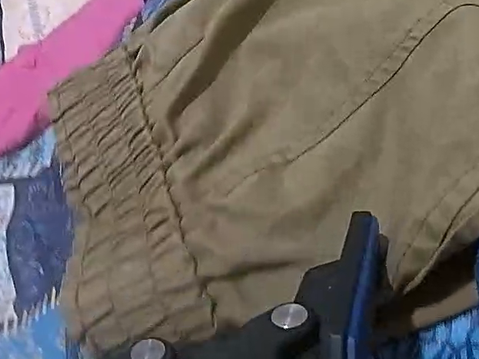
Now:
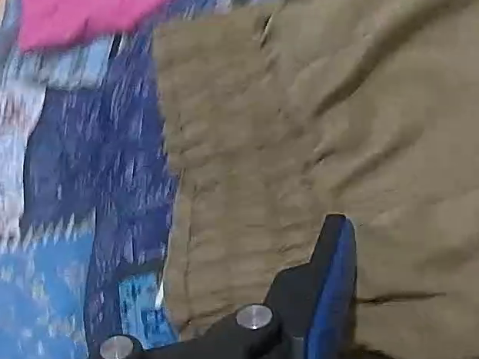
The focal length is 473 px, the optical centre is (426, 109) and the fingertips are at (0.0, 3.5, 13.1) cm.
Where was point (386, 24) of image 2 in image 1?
[225, 10]
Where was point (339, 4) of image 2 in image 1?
[190, 9]
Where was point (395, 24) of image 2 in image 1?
[235, 8]
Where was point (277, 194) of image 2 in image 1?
[146, 199]
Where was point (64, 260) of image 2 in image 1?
[54, 327]
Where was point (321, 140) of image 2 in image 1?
[178, 138]
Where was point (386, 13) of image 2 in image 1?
[229, 1]
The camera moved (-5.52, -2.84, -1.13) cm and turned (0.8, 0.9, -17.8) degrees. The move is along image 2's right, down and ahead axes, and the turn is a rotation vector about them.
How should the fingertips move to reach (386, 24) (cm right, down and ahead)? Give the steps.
Same point in image 1: (225, 10)
Lens distortion: too large to triangulate
Estimated depth ≈ 20.1 cm
Right of the camera = (x − centre x) × depth / focal length = (386 − 426) × 20.1 / 473 = -1.7 cm
Down from the camera = (y − centre y) × depth / focal length = (24 − 109) × 20.1 / 473 = -3.6 cm
From the fingertips = (right, down, depth) − fingertips = (-1.7, -3.6, 20.1) − (0.0, 3.5, 13.1) = (-1.7, -7.1, 7.0) cm
Would closing now pinch that exact spot? no
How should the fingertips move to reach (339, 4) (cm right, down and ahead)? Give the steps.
Same point in image 1: (190, 9)
Lens distortion: too large to triangulate
Estimated depth ≈ 21.3 cm
Right of the camera ≈ -4.0 cm
Down from the camera ≈ -4.9 cm
From the fingertips = (right, down, depth) − fingertips = (-4.0, -4.9, 21.3) − (0.0, 3.5, 13.1) = (-4.0, -8.4, 8.2) cm
Would closing now pinch that exact spot? no
